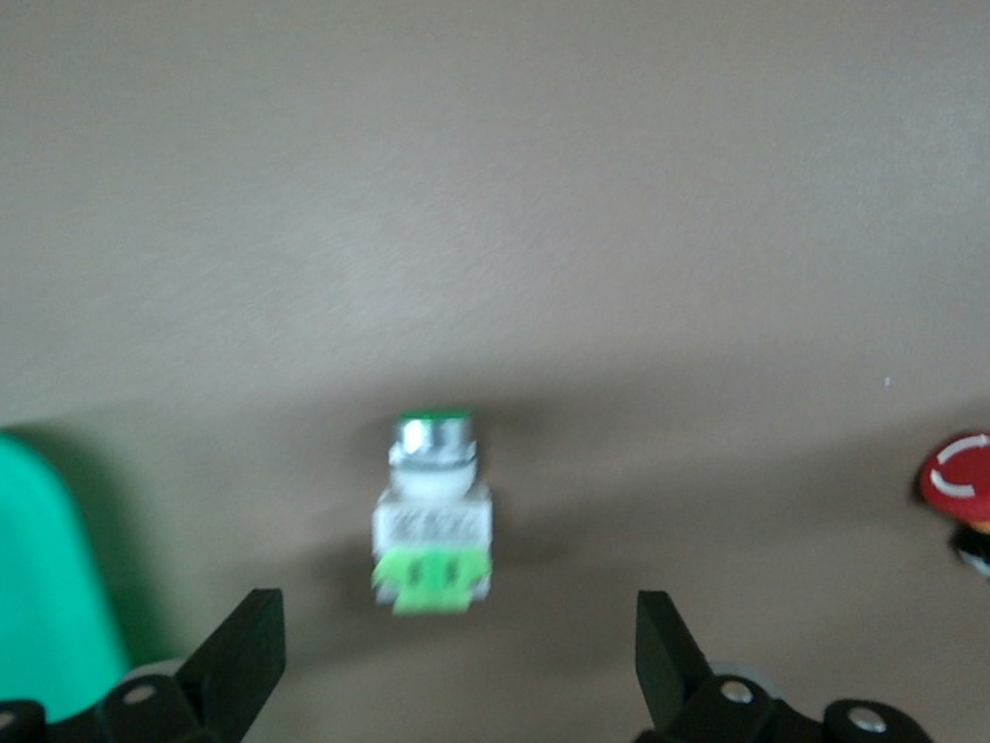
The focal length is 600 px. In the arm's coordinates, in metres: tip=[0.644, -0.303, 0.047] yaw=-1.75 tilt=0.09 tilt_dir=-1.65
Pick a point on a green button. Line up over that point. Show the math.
Green button: at (433, 530)
Going straight down, the gripper lands at: (460, 575)
Error right in the picture: about -0.008 m
Error up in the picture: about 0.014 m
Picture right, in the arm's axes = (cos(yaw), sin(yaw)) = (cos(-1.75), sin(-1.75)) = (-0.178, -0.984)
Picture up, in the arm's axes = (-sin(yaw), cos(yaw)) = (0.984, -0.178)
Move = error right * picture right + error up * picture up = -0.008 * (-0.178, -0.984) + 0.014 * (0.984, -0.178) = (0.015, 0.005) m
Goal = tip + move = (0.644, -0.303) + (0.015, 0.005) = (0.659, -0.298) m
Length of the move = sqrt(0.015^2 + 0.005^2) = 0.016 m
Lined up before moving (within 0.02 m)? 0.016 < 0.02, so yes
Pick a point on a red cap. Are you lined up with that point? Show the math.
Red cap: at (959, 477)
Going straight down, the gripper lands at: (460, 575)
Error right in the picture: about 0.178 m
Error up in the picture: about 0.020 m
Picture right, in the arm's axes = (cos(yaw), sin(yaw)) = (cos(-1.75), sin(-1.75)) = (-0.178, -0.984)
Picture up, in the arm's axes = (-sin(yaw), cos(yaw)) = (0.984, -0.178)
Move = error right * picture right + error up * picture up = 0.178 * (-0.178, -0.984) + 0.020 * (0.984, -0.178) = (-0.012, -0.179) m
Goal = tip + move = (0.644, -0.303) + (-0.012, -0.179) = (0.632, -0.482) m
Length of the move = sqrt((-0.012)^2 + (-0.179)^2) = 0.179 m
Lined up (within 0.02 m)? 0.179 >= 0.02, so no
